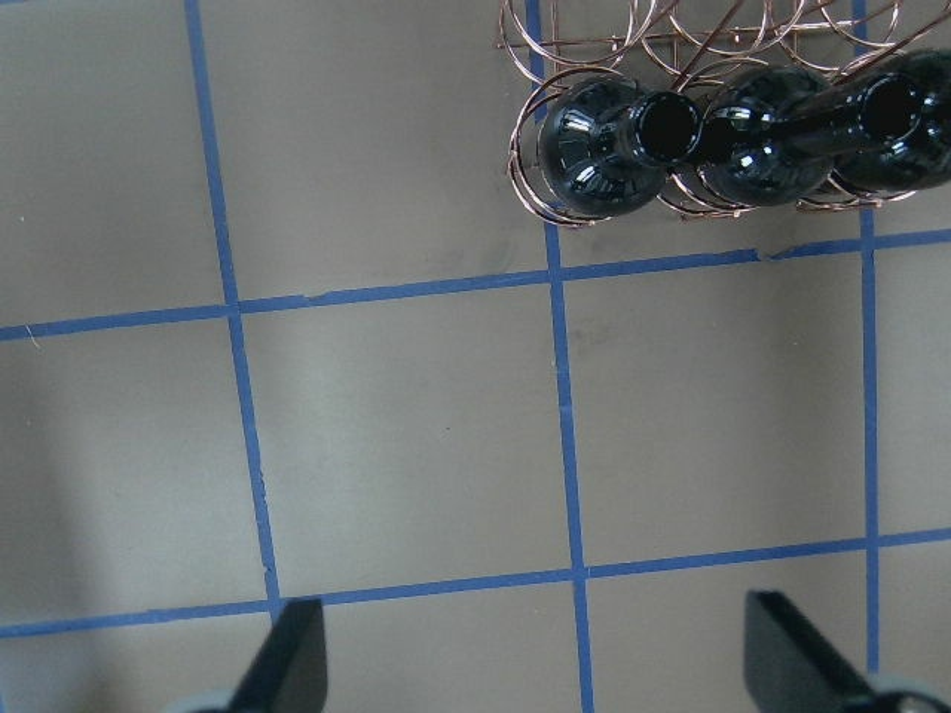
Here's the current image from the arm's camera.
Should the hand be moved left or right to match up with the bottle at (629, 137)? right
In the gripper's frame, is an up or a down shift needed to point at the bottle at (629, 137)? Up
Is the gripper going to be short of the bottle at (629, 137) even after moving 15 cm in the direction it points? No
